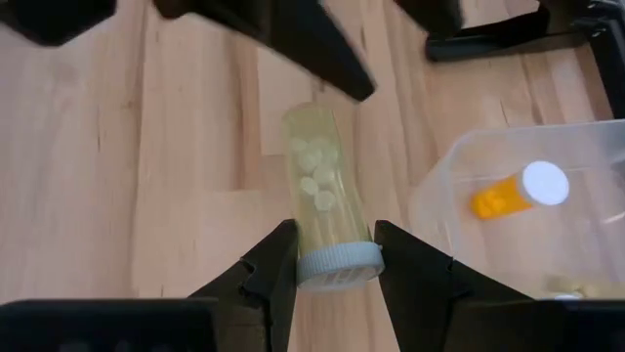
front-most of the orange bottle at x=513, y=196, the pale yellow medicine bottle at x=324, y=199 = the pale yellow medicine bottle
